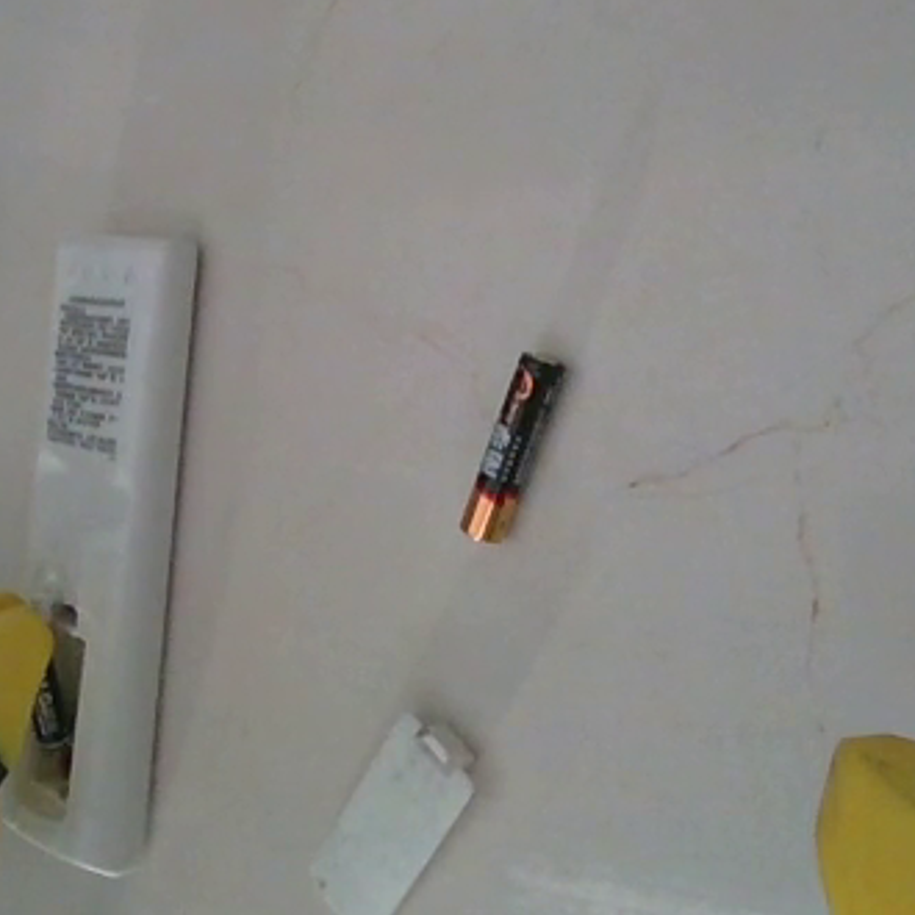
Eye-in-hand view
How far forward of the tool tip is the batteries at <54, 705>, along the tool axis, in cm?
Approx. 17.1cm.
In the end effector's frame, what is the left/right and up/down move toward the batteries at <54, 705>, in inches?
Move the gripper 4.0in left and 5.9in down.
